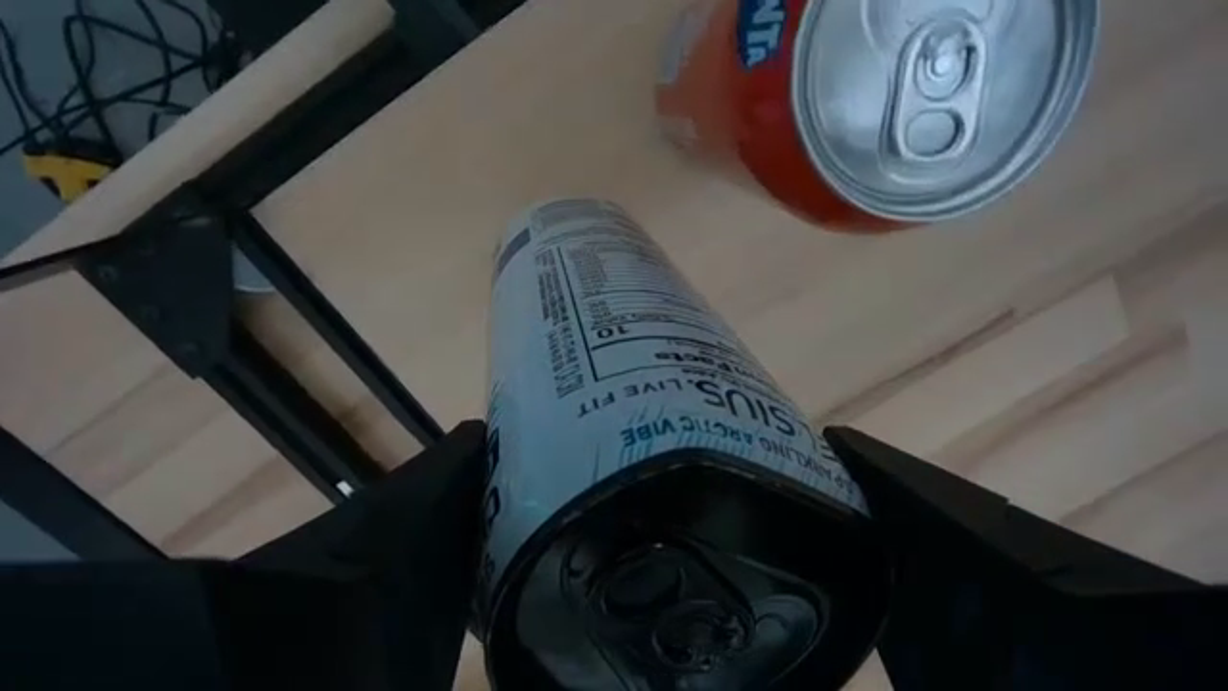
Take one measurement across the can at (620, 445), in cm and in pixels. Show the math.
Actual size ~ 4.9 cm
Opposite edges: (490, 442), (832, 452)
Size in the image = sqrt((832 - 490)**2 + (452 - 442)**2) = 342 px
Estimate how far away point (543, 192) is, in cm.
22.2
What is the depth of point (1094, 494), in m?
0.36
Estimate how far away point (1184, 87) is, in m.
0.23
